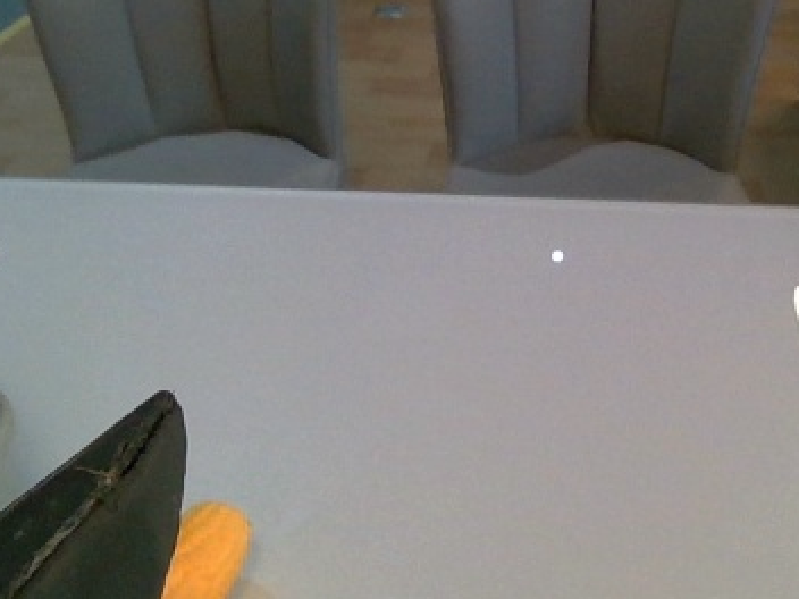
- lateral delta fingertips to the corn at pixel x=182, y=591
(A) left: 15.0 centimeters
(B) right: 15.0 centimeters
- (A)
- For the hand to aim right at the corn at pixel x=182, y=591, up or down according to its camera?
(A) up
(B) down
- (B)
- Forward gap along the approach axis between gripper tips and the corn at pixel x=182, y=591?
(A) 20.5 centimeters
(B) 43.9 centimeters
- (A)
